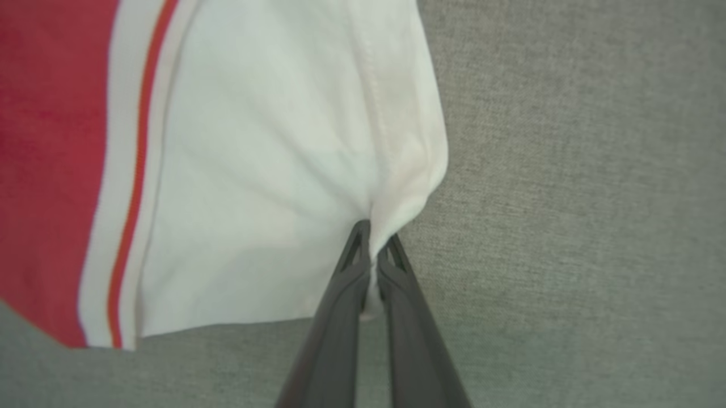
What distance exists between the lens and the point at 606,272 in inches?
3.52

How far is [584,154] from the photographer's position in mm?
86

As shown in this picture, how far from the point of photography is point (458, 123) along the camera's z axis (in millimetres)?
87

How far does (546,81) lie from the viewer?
84 mm

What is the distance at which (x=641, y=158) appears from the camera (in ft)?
0.281

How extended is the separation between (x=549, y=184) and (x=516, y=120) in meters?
0.022

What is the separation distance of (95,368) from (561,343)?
17.1cm

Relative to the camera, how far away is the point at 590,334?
0.092m

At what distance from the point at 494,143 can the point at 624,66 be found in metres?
0.048

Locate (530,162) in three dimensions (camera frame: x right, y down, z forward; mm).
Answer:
(52, -12, 86)

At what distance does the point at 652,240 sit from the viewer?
0.088 metres

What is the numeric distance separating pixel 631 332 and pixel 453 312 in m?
0.064

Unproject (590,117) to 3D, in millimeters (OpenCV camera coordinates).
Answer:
(71, -26, 85)

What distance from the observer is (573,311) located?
91 millimetres

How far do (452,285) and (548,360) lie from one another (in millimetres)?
44

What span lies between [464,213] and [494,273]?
22mm

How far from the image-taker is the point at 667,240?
0.089 m

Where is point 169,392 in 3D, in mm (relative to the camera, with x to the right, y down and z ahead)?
(-73, 73, 102)
